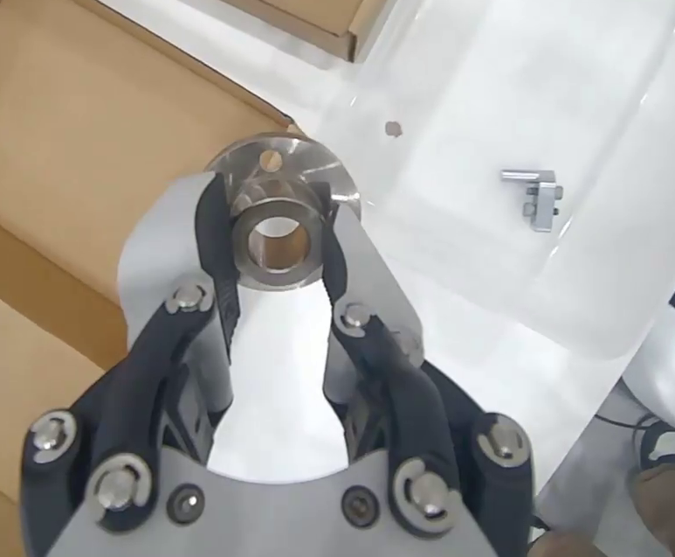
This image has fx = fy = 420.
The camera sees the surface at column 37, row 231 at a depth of 30.3 cm.
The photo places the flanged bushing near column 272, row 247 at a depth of 14.1 cm.
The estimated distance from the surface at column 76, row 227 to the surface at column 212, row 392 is 28.0 cm.
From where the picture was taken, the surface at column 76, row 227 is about 30.5 cm away.
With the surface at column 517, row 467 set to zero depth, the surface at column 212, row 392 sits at 2.2 cm.
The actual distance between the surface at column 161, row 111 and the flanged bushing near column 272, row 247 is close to 21.6 cm.
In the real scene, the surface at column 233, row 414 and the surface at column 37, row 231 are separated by 22.6 cm, point to point.
